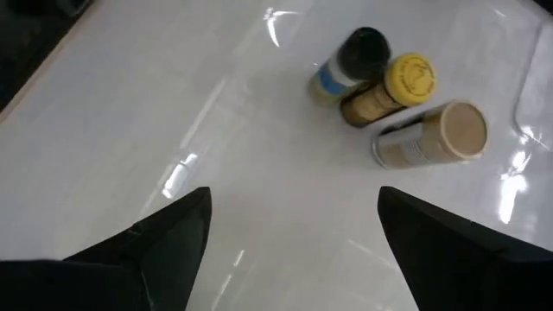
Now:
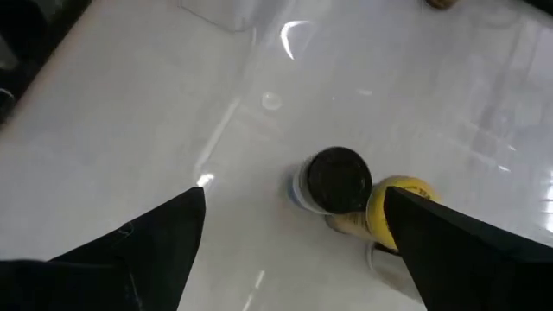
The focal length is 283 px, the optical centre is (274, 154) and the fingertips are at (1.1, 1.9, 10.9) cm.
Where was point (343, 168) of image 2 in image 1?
[371, 41]
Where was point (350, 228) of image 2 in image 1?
[369, 111]
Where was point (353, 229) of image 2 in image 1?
[371, 108]
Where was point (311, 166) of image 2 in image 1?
[345, 43]
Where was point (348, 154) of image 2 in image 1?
[374, 33]
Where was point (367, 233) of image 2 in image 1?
[385, 102]
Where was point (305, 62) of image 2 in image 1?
out of view
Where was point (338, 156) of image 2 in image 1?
[367, 32]
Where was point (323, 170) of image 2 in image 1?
[355, 43]
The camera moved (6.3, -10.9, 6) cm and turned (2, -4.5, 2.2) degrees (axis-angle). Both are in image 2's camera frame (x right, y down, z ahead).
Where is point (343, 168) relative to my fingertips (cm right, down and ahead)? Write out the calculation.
Match in image 1: (371, 41)
Lens distortion: small
Corrected for the turn = (371, 41) rotated by (-2, 4.5, -2.2) degrees = (391, 45)
Parallax in y = 45 − 168 = -123 px
Pixels from centre = 45 − 154 = -109 px
Depth = (focal length × move down − pixels from centre × move ahead) ÷ parallax = (283 × (-10.9) − (-109) × 6) ÷ (-123) = (-3084.7 − (-654)) ÷ (-123) = -2430.7 ÷ (-123) = 19.8 cm
Right of the camera = (x − centre x) × depth ÷ focal length = (343 − 274) × 19.8 ÷ 283 = 4.8 cm
Down from the camera = (y − centre y) × depth ÷ focal length = (168 − 154) × 19.8 ÷ 283 = 1.0 cm
From the fingertips = (right, down, depth) − fingertips = (4.8, 1.0, 19.8) − (1.1, 1.9, 10.9) = (3.7, -0.9, 8.9) cm
Between the fingers? no
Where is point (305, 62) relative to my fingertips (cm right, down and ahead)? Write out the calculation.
Match in image 1: out of view, so can't triangulate
Estimated depth ≈ 31.5 cm
Right of the camera = (x − centre x) × depth ÷ focal length = (305 − 274) × 31.5 ÷ 283 = 3.5 cm
Down from the camera = (y − centre y) × depth ÷ focal length = (62 − 154) × 31.5 ÷ 283 = -10.2 cm
From the fingertips = (right, down, depth) − fingertips = (3.5, -10.2, 31.5) − (1.1, 1.9, 10.9) = (2.4, -12.1, 20.6) cm
Between the fingers? no
